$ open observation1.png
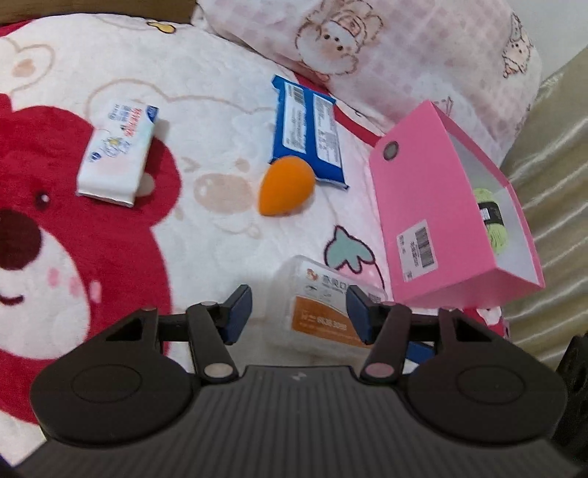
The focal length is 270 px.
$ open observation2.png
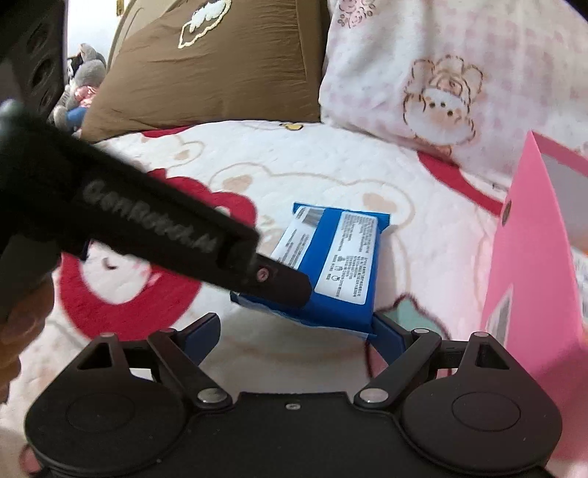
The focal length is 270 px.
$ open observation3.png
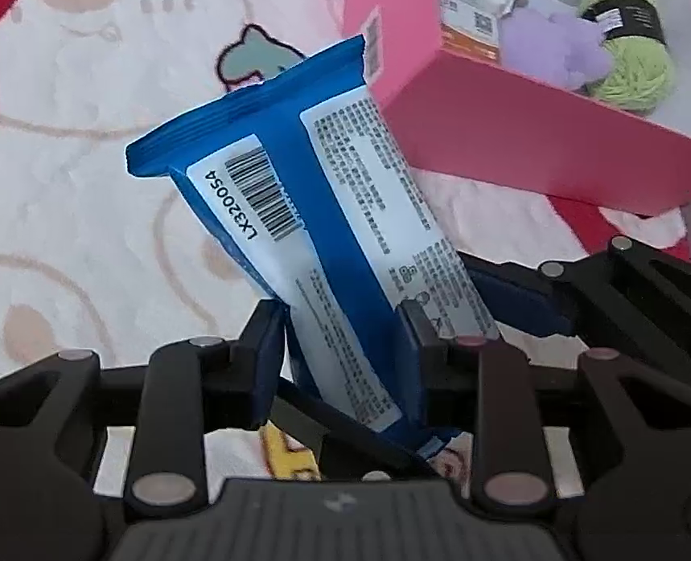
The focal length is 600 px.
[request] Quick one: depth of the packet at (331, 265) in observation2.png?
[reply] 14 centimetres
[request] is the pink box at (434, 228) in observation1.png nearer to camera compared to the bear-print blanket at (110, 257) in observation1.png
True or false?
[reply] False
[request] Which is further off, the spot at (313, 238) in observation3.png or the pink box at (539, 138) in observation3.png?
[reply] The pink box at (539, 138) in observation3.png
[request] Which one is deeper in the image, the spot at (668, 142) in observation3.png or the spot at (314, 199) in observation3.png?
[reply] The spot at (668, 142) in observation3.png
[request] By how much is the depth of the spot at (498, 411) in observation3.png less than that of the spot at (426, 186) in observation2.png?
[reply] 18 centimetres
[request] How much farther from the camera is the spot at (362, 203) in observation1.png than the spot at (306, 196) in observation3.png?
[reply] 13 centimetres
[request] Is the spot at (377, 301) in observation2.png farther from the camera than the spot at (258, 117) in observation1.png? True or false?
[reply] False
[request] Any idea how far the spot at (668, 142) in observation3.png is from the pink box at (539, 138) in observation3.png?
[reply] 9 centimetres
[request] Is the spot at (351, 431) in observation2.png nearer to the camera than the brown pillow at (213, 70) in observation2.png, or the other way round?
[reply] The spot at (351, 431) in observation2.png
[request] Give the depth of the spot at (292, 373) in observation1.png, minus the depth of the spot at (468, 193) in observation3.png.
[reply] -31 centimetres
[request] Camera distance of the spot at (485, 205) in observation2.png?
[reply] 23 centimetres
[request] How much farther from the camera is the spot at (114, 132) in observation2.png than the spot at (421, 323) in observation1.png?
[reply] 38 centimetres
